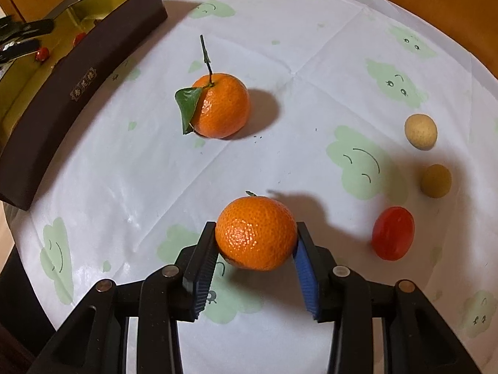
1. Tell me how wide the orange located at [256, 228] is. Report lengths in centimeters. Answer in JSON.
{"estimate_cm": 3.9}
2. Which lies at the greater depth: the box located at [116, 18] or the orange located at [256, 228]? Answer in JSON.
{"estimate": "box"}
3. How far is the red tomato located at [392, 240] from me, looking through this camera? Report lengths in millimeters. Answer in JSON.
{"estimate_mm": 103}
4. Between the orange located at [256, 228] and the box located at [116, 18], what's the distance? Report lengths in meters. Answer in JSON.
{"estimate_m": 0.221}
